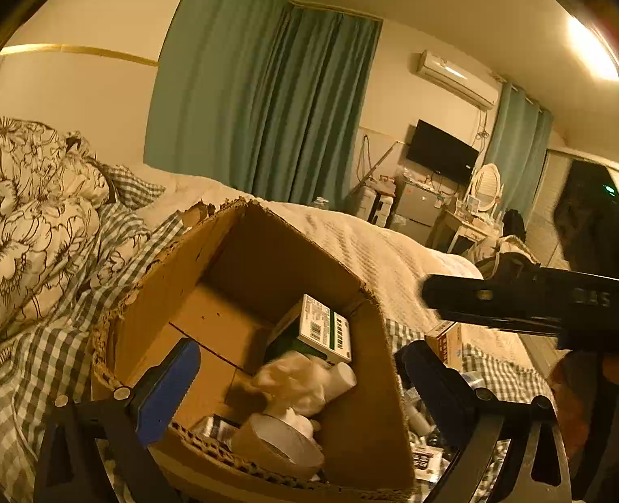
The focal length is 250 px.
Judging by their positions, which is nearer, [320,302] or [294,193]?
[320,302]

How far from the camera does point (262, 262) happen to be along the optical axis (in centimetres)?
32.5

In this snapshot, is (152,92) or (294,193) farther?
(294,193)

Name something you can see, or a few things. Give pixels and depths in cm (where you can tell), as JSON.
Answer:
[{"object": "brown carton", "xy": [450, 345], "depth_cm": 33.7}, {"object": "cream lace cloth", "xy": [295, 381]}, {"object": "open cardboard box", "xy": [230, 259], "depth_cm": 32.3}]

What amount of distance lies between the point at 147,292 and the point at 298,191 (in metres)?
2.469

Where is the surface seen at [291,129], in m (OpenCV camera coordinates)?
(-0.168, -1.214, 2.255)

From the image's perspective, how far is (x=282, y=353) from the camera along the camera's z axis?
26.7cm

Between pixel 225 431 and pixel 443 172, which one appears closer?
pixel 225 431

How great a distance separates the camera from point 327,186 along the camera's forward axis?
239.4 cm

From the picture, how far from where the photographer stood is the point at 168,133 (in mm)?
986

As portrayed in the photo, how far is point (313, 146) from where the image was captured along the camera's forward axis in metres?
2.319

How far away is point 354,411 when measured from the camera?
22.0 cm

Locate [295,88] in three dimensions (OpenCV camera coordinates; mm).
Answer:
(-127, -1621, 2081)

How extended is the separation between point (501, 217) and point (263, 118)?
2713 mm

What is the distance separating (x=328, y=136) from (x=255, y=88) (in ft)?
2.761

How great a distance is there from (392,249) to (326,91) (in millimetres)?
2119

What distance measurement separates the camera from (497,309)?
8.6 centimetres

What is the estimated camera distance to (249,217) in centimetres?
29.9
